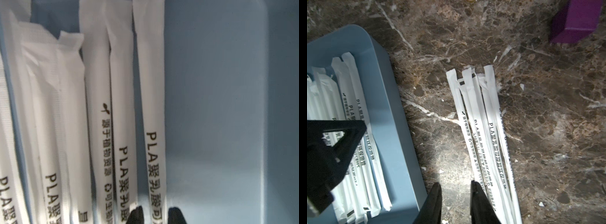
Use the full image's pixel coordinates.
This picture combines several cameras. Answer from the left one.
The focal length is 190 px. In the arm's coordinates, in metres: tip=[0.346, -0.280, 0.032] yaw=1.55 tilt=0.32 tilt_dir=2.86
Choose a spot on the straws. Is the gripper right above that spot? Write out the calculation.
Straws: at (48, 118)
Spot straight below the gripper: (151, 209)
Offset right in the picture ≈ -0.048 m
Offset up in the picture ≈ 0.045 m
Picture right, in the arm's axes = (cos(yaw), sin(yaw)) = (cos(1.55), sin(1.55)) = (0.021, 1.000)
Picture up, in the arm's axes = (-sin(yaw), cos(yaw)) = (-1.000, 0.021)
Move = offset right * picture right + offset up * picture up = -0.048 * (0.021, 1.000) + 0.045 * (-1.000, 0.021) = (-0.046, -0.047) m
Goal = tip + move = (0.346, -0.280) + (-0.046, -0.047) = (0.300, -0.327) m
Length of the move = sqrt((-0.046)^2 + (-0.047)^2) = 0.066 m
Lined up (within 0.02 m)? 0.066 >= 0.02, so no
